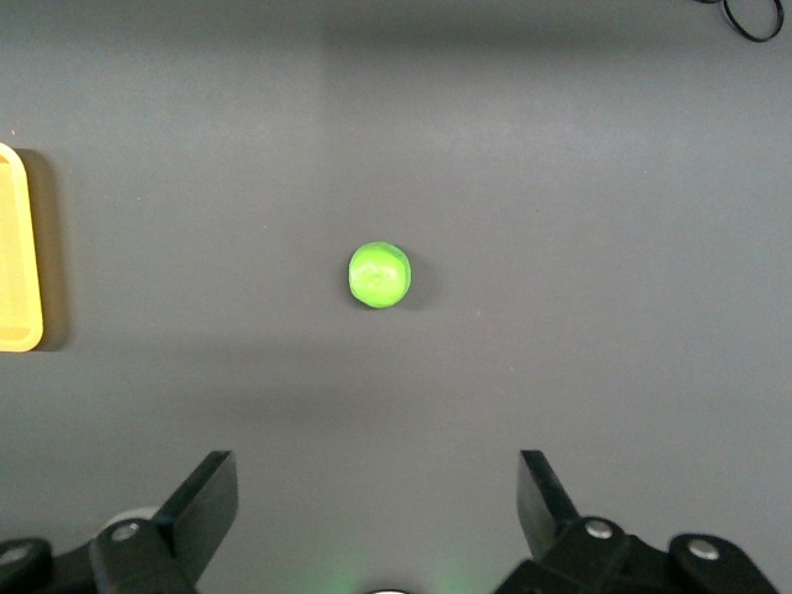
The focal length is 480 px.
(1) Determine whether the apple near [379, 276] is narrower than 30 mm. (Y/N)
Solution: N
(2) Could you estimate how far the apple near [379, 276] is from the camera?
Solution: 543 mm
